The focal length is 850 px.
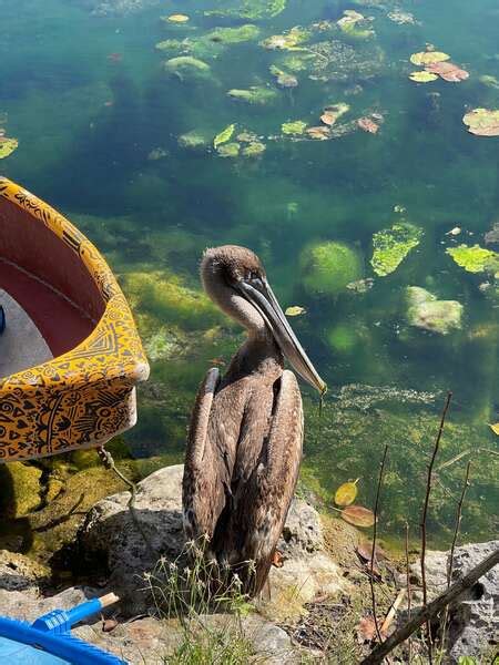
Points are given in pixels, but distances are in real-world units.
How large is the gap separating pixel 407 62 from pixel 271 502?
6.15m

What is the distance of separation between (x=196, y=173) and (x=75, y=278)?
3.01 metres

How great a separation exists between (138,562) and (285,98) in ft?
17.6

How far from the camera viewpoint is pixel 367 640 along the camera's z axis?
304 cm

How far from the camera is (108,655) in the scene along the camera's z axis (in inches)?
80.5

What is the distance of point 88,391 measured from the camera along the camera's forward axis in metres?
3.11

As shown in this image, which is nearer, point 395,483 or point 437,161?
point 395,483

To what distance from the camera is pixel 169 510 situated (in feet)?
12.0

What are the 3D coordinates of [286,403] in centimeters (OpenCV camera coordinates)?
(14, 28, 328)

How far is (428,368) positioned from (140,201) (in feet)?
9.18

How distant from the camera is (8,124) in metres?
7.76

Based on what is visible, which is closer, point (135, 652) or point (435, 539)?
point (135, 652)

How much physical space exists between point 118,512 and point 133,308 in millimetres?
2237

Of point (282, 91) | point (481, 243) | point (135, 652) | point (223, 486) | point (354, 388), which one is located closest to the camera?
point (135, 652)

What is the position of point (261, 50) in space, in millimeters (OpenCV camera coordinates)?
(118, -2849, 8531)

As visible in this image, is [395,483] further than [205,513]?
Yes

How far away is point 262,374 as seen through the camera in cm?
368

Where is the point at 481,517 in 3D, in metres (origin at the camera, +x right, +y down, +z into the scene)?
(1.16, 0.92, 4.23)

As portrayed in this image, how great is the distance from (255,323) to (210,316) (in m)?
1.81

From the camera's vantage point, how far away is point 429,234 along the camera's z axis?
6070mm

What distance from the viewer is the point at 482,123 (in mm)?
7184

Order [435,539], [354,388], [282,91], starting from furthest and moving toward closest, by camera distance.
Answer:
[282,91] → [354,388] → [435,539]

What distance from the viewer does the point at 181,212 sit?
6516 millimetres
